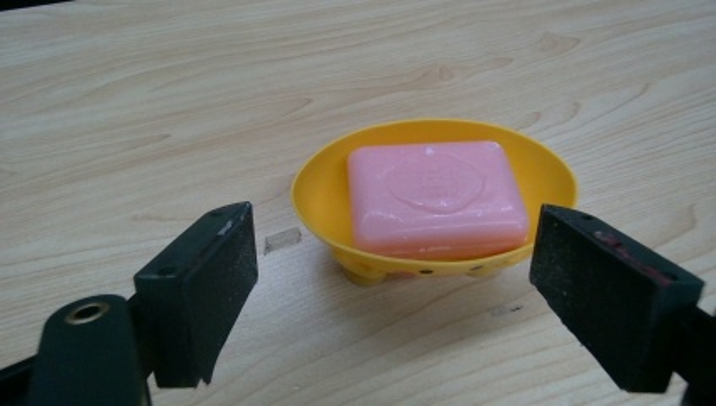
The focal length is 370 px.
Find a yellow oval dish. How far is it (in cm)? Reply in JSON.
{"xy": [318, 192], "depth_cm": 17.4}
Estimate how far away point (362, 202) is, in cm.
15.9
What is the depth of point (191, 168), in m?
0.230
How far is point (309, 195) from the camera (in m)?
0.171
